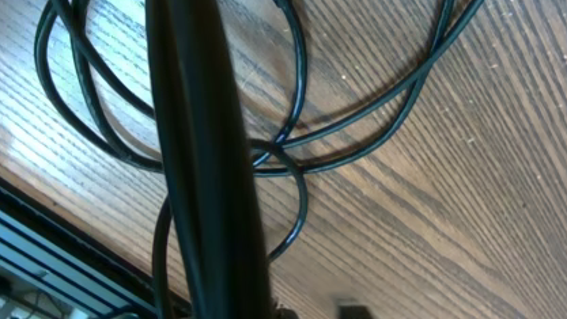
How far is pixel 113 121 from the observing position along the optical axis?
0.741 feet

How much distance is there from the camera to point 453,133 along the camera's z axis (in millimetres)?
209

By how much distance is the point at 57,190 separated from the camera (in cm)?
26.8

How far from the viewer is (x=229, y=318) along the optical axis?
51 millimetres

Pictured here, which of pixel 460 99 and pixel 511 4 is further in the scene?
pixel 460 99

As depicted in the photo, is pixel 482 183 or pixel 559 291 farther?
pixel 559 291

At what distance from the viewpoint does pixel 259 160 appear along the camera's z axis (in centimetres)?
22.8

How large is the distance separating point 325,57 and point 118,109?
10.7 centimetres

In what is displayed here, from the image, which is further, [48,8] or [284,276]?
[284,276]

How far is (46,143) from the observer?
241 millimetres

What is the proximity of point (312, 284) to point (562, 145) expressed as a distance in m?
0.17

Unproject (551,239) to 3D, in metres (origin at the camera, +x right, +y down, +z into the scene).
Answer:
(0.149, 0.045, 0.250)

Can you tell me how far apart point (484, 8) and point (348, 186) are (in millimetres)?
107

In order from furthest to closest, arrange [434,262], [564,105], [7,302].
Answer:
[7,302] > [434,262] > [564,105]

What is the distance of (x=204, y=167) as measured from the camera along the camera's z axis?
5.2cm

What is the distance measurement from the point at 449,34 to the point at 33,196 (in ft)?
0.83

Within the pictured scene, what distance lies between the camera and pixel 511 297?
0.29m

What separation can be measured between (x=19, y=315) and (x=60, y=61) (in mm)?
2426

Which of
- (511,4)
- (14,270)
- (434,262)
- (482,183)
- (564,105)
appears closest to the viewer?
(511,4)

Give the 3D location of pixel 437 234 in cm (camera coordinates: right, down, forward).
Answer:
(8.8, 4.3, 25.6)

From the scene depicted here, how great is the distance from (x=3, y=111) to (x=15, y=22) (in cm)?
5.9

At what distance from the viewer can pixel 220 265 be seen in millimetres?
51

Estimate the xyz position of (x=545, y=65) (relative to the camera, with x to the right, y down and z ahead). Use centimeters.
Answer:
(10.6, -3.8, 18.3)
